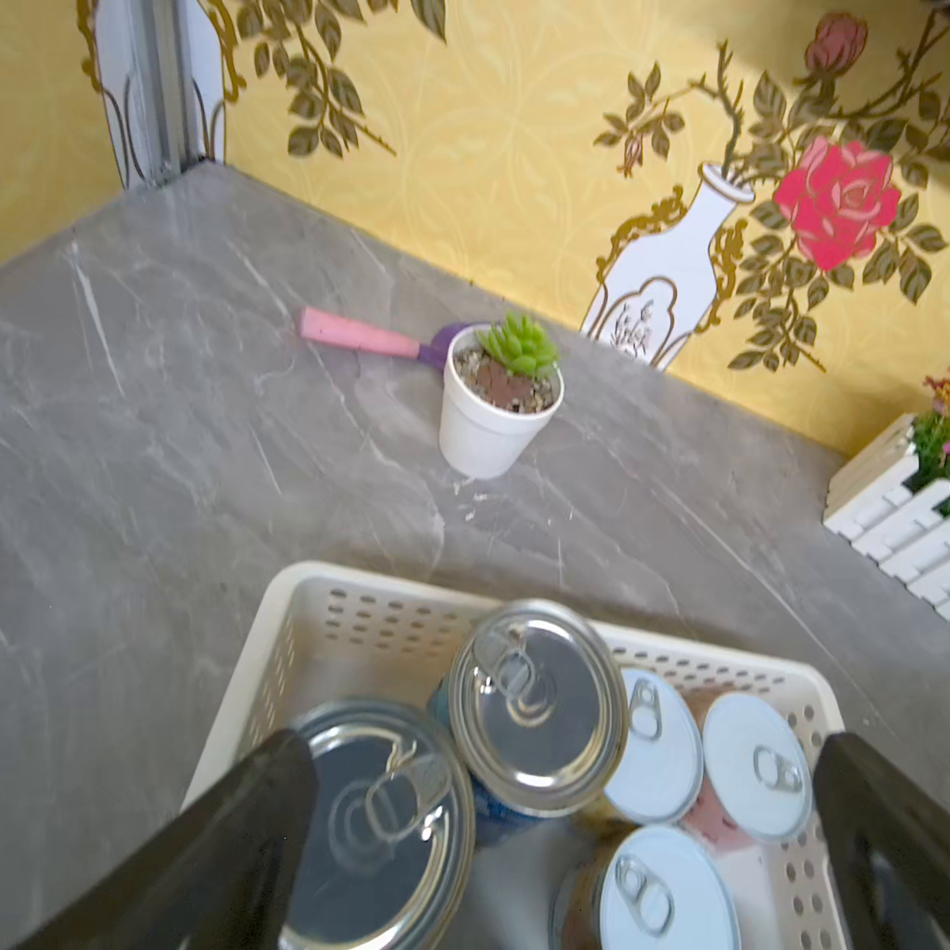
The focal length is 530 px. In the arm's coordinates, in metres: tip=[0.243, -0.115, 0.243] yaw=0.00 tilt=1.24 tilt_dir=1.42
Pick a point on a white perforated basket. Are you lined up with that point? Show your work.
White perforated basket: pixel (348, 631)
Where the gripper would land if lowered vertically: (412, 867)
Gap right in the picture ~ -0.041 m
Gap up in the picture ~ 0.108 m
Picture right, in the arm's axes = (cos(yaw), sin(yaw)) = (cos(0.00), sin(0.00)) = (1.000, 0.000)
Picture up, in the arm's axes = (-sin(yaw), cos(yaw)) = (0.000, 1.000)
Move = gap right * picture right + gap up * picture up = -0.041 * (1.000, 0.000) + 0.108 * (0.000, 1.000) = (-0.041, 0.108) m
Goal = tip + move = (0.243, -0.115) + (-0.041, 0.108) = (0.202, -0.007) m
Length of the move = sqrt((-0.041)**2 + 0.108**2) = 0.116 m
Lined up (within 0.02 m)? 0.116 >= 0.02, so no
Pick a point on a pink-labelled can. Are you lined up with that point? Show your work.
Pink-labelled can: pixel (754, 799)
Where the gripper would land if lowered vertically: (412, 867)
Gap right in the picture ~ 0.194 m
Gap up in the picture ~ 0.042 m
Picture right, in the arm's axes = (cos(yaw), sin(yaw)) = (cos(0.00), sin(0.00)) = (1.000, 0.000)
Picture up, in the arm's axes = (-sin(yaw), cos(yaw)) = (0.000, 1.000)
Move = gap right * picture right + gap up * picture up = 0.194 * (1.000, 0.000) + 0.042 * (0.000, 1.000) = (0.194, 0.042) m
Goal = tip + move = (0.243, -0.115) + (0.194, 0.042) = (0.437, -0.073) m
Length of the move = sqrt(0.194**2 + 0.042**2) = 0.198 m
Lined up (within 0.02 m)? 0.198 >= 0.02, so no
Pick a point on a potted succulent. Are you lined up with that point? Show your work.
Potted succulent: pixel (501, 400)
Where the gripper would land if lowered vertically: (412, 867)
Gap right in the picture ~ 0.024 m
Gap up in the picture ~ 0.267 m
Picture right, in the arm's axes = (cos(yaw), sin(yaw)) = (cos(0.00), sin(0.00)) = (1.000, 0.000)
Picture up, in the arm's axes = (-sin(yaw), cos(yaw)) = (0.000, 1.000)
Move = gap right * picture right + gap up * picture up = 0.024 * (1.000, 0.000) + 0.267 * (0.000, 1.000) = (0.024, 0.267) m
Goal = tip + move = (0.243, -0.115) + (0.024, 0.267) = (0.267, 0.152) m
Length of the move = sqrt(0.024**2 + 0.267**2) = 0.268 m
Lined up (within 0.02 m)? 0.268 >= 0.02, so no
